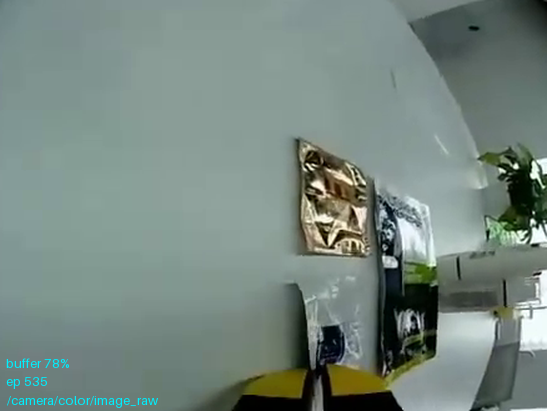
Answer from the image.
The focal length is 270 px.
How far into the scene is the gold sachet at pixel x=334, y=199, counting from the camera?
14.1 cm
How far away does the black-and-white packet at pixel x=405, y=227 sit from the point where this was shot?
19.0 cm
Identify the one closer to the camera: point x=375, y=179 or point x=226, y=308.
Point x=226, y=308
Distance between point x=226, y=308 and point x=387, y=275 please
11.4 cm
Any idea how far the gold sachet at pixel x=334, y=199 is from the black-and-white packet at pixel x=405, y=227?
8.8 cm
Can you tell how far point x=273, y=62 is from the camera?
13.7 cm
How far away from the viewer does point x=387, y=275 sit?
15.6 cm
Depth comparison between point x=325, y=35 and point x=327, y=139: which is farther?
Point x=325, y=35
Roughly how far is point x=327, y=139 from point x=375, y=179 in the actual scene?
5.1 cm
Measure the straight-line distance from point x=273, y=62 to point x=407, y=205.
15.8 cm
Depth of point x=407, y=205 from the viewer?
20.6 cm
